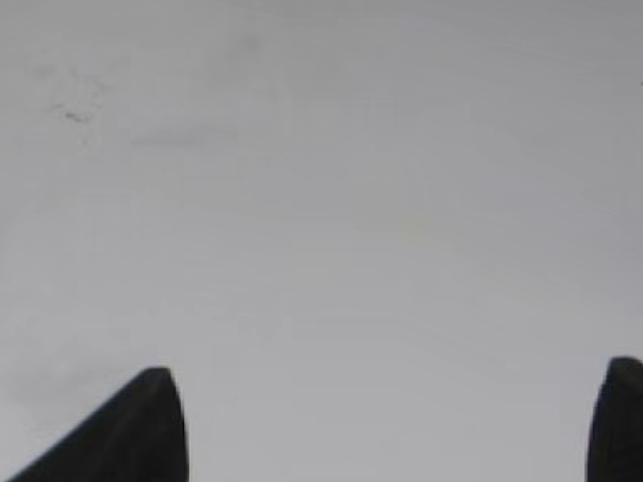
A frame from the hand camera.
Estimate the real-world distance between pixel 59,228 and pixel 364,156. Just about 6.0 inches.
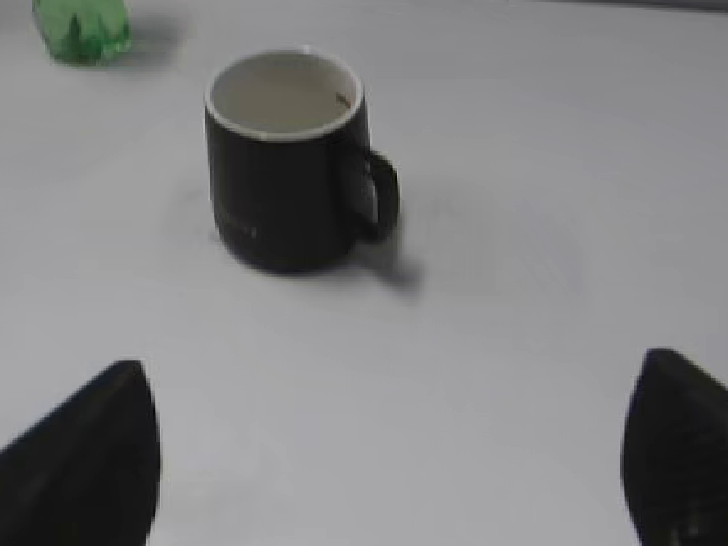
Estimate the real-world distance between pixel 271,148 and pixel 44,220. Just about 7.2 inches.
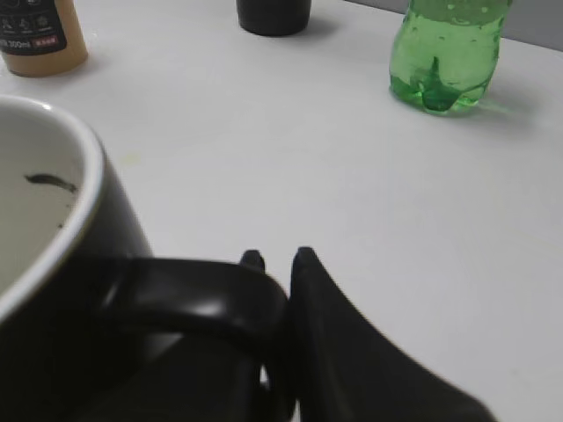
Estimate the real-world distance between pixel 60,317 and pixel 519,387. Just about 5.3 inches.
